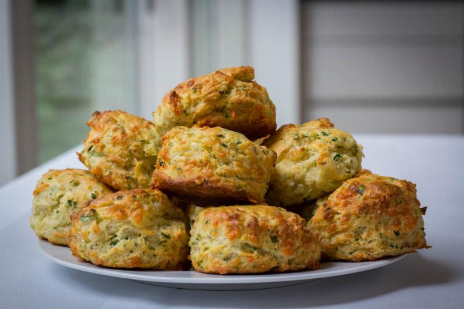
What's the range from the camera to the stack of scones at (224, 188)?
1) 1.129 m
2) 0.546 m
2)
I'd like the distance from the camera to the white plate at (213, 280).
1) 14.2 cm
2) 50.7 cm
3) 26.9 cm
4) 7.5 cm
2)
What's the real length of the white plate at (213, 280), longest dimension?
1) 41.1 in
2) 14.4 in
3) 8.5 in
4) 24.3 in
3)
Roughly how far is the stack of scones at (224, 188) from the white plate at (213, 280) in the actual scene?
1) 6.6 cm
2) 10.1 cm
1)
